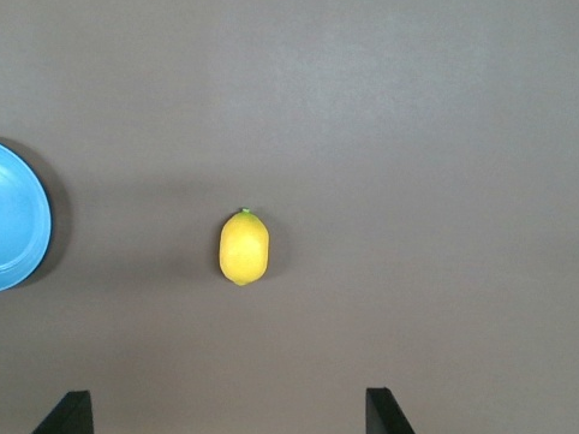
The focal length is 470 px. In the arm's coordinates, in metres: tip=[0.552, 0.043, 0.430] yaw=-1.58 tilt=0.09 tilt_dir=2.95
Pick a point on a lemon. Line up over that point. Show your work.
Lemon: pixel (243, 255)
Going straight down, the gripper lands at: (254, 204)
Offset right in the picture ≈ -0.013 m
Offset up in the picture ≈ -0.050 m
Picture right, in the arm's axes = (cos(yaw), sin(yaw)) = (cos(-1.58), sin(-1.58)) = (-0.009, -1.000)
Picture up, in the arm's axes = (-sin(yaw), cos(yaw)) = (1.000, -0.009)
Move = offset right × picture right + offset up × picture up = -0.013 × (-0.009, -1.000) + (-0.050) × (1.000, -0.009) = (-0.050, 0.013) m
New position = tip + move = (0.552, 0.043) + (-0.050, 0.013) = (0.502, 0.056) m
Distance to move = √((-0.050)² + 0.013²) = 0.052 m
Lined up already (within 0.02 m)? 0.052 ≥ 0.02, so no
